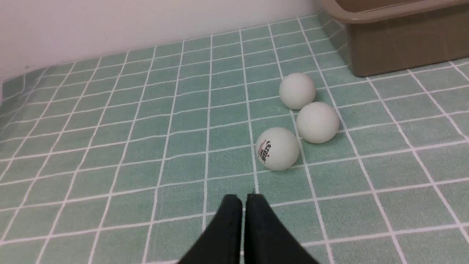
1. will need to grip the printed ball at pixel (x=277, y=149), how wide is it
Reply in plain English.
The breadth of the printed ball at pixel (x=277, y=149) is about 0.040 m.
2. what is distance of the printed ball at pixel (x=277, y=149) to the camera
Reply in plain English.
The printed ball at pixel (x=277, y=149) lies at roughly 0.295 m from the camera.
